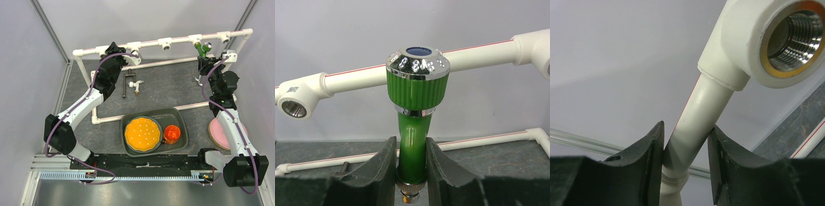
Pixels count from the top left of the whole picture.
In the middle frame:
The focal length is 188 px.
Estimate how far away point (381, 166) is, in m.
0.09
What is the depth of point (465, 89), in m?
0.54
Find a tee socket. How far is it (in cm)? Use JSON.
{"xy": [294, 108], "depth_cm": 22.8}
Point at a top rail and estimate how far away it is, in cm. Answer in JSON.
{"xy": [358, 76], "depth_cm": 22.7}
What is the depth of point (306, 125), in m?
0.78
